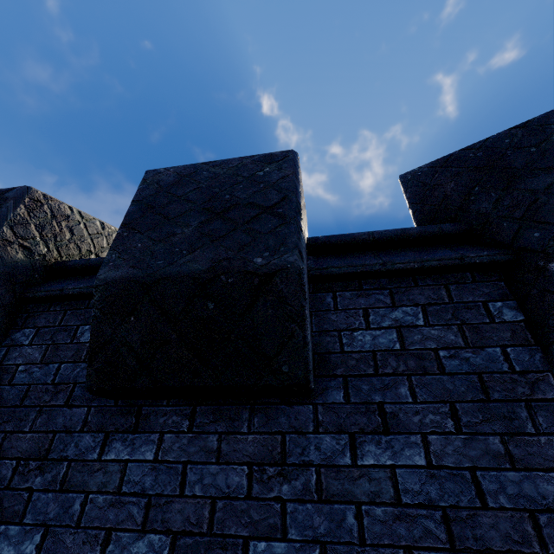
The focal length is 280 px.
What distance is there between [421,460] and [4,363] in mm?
2958

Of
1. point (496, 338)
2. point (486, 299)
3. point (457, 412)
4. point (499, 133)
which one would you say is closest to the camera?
point (457, 412)

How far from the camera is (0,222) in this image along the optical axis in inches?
91.7

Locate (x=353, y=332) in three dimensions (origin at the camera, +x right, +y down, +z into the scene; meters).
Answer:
(0.51, 0.37, 1.83)

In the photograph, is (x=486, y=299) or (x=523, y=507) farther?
(x=486, y=299)

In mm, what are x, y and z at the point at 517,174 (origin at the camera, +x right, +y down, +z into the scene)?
(1751, -748, 2020)

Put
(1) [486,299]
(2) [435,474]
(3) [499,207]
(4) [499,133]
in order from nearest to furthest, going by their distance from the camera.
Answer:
(2) [435,474] → (1) [486,299] → (3) [499,207] → (4) [499,133]

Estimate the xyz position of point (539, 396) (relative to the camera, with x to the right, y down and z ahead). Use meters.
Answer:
(1.40, 0.63, 1.48)

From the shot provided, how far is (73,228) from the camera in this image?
3008mm

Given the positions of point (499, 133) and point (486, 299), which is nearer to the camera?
point (486, 299)

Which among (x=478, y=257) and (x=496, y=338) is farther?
(x=478, y=257)

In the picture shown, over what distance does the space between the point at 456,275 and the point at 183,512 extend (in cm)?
219

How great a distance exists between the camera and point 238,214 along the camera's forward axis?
1.91m

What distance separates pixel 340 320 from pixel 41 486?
6.76ft

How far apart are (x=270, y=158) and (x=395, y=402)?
6.28 feet

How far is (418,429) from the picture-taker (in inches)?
58.4

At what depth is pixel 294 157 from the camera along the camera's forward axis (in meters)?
2.19

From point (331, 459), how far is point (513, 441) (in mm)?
918

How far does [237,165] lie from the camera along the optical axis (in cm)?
223

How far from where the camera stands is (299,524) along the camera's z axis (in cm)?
135

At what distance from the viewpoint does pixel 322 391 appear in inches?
65.6

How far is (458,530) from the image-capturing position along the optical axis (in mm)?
1253

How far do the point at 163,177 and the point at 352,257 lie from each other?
1.70 meters
